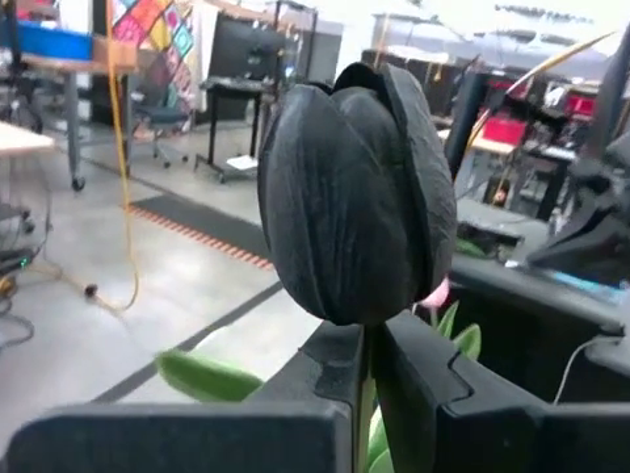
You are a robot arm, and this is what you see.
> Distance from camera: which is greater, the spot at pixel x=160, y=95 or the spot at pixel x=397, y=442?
the spot at pixel x=160, y=95
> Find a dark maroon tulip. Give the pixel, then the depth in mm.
x=358, y=197, 77 mm
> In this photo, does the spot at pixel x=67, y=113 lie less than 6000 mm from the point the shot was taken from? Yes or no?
yes
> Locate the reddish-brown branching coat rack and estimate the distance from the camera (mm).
no reddish-brown branching coat rack in view
